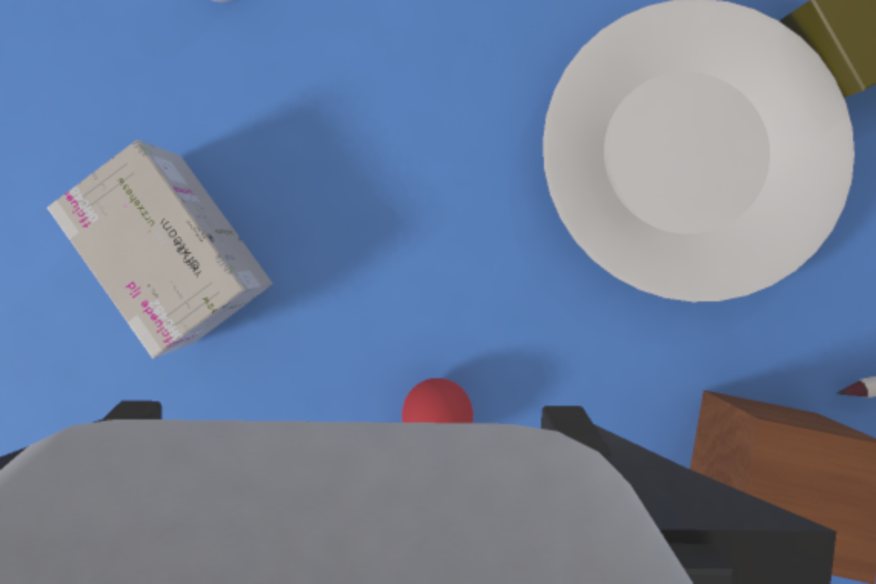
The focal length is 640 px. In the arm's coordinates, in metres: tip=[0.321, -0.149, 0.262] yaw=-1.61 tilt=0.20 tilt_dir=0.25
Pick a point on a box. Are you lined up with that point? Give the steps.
Box: pixel (159, 246)
Where the gripper would land: (400, 323)
Error right in the picture ≈ -0.101 m
Error up in the picture ≈ 0.036 m
Picture right, in the arm's axes = (cos(yaw), sin(yaw)) = (cos(-1.61), sin(-1.61)) = (-0.039, -0.999)
Picture up, in the arm's axes = (-sin(yaw), cos(yaw)) = (0.999, -0.039)
Move = error right × picture right + error up × picture up = -0.101 × (-0.039, -0.999) + 0.036 × (0.999, -0.039) = (0.040, 0.099) m
New position = tip + move = (0.321, -0.149) + (0.040, 0.099) = (0.361, -0.050) m
Length of the move = √(0.040² + 0.099²) = 0.107 m
Lined up (within 0.02 m)? 0.107 ≥ 0.02, so no
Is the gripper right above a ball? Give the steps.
Ball: pixel (437, 403)
Where the gripper would land: (400, 323)
Error right in the picture ≈ 0.019 m
Error up in the picture ≈ -0.030 m
Picture right, in the arm's axes = (cos(yaw), sin(yaw)) = (cos(-1.61), sin(-1.61)) = (-0.039, -0.999)
Picture up, in the arm's axes = (-sin(yaw), cos(yaw)) = (0.999, -0.039)
Move = error right × picture right + error up × picture up = 0.019 × (-0.039, -0.999) + (-0.030) × (0.999, -0.039) = (-0.031, -0.018) m
New position = tip + move = (0.321, -0.149) + (-0.031, -0.018) = (0.290, -0.167) m
Length of the move = √((-0.031)² + (-0.018)²) = 0.036 m
Lined up (within 0.02 m)? 0.036 ≥ 0.02, so no
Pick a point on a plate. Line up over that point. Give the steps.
Plate: pixel (698, 149)
Where the gripper would land: (400, 323)
Error right in the picture ≈ 0.144 m
Error up in the picture ≈ 0.088 m
Picture right, in the arm's axes = (cos(yaw), sin(yaw)) = (cos(-1.61), sin(-1.61)) = (-0.039, -0.999)
Picture up, in the arm's axes = (-sin(yaw), cos(yaw)) = (0.999, -0.039)
Move = error right × picture right + error up × picture up = 0.144 × (-0.039, -0.999) + 0.088 × (0.999, -0.039) = (0.082, -0.147) m
New position = tip + move = (0.321, -0.149) + (0.082, -0.147) = (0.403, -0.296) m
Length of the move = √(0.082² + (-0.147)²) = 0.168 m
Already lined up (within 0.02 m)? 0.168 ≥ 0.02, so no
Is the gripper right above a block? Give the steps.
Block: pixel (801, 471)
Where the gripper would land: (400, 323)
Error right in the picture ≈ 0.163 m
Error up in the picture ≈ -0.048 m
Picture right, in the arm's axes = (cos(yaw), sin(yaw)) = (cos(-1.61), sin(-1.61)) = (-0.039, -0.999)
Picture up, in the arm's axes = (-sin(yaw), cos(yaw)) = (0.999, -0.039)
Move = error right × picture right + error up × picture up = 0.163 × (-0.039, -0.999) + (-0.048) × (0.999, -0.039) = (-0.054, -0.161) m
New position = tip + move = (0.321, -0.149) + (-0.054, -0.161) = (0.267, -0.310) m
Length of the move = √((-0.054)² + (-0.161)²) = 0.170 m
Lined up (within 0.02 m)? 0.170 ≥ 0.02, so no
